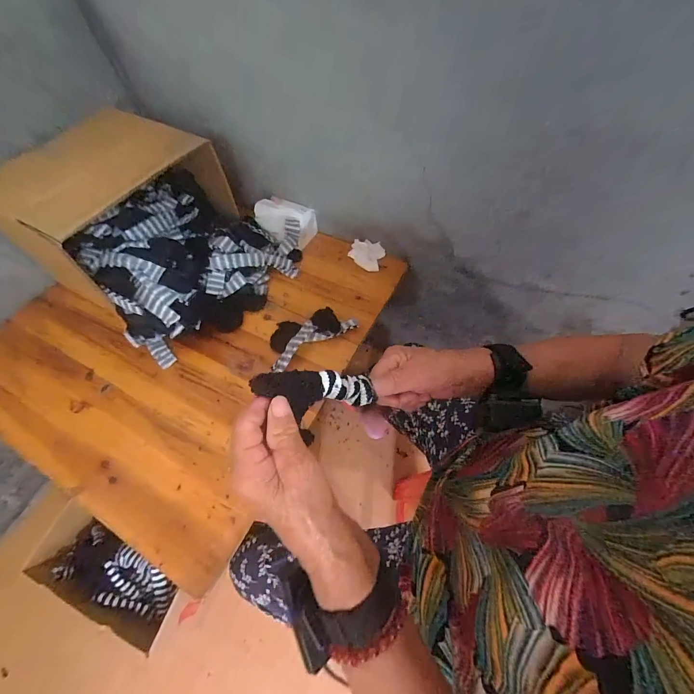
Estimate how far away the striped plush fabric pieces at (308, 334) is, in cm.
68.7
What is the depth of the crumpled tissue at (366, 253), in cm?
79.8
